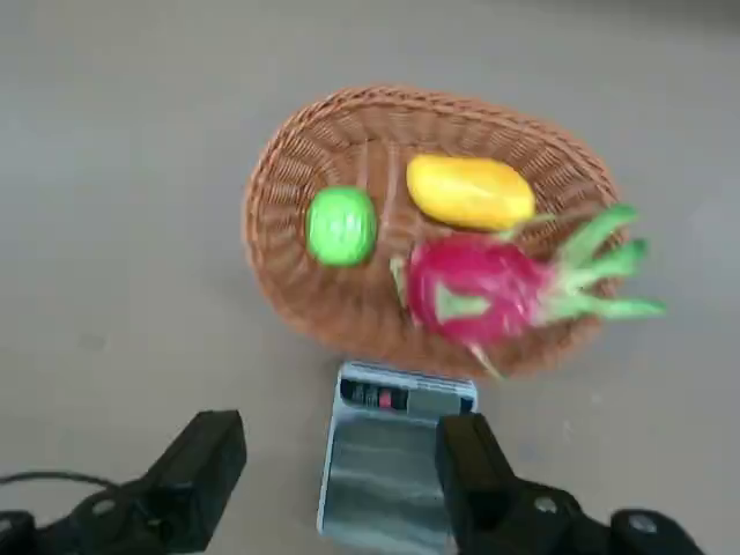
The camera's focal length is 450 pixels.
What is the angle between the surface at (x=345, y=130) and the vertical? 22°
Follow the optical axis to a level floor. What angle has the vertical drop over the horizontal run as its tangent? 84°
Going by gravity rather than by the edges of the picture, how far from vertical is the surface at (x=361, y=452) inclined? 85°
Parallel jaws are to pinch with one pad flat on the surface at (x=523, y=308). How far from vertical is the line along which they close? 11°
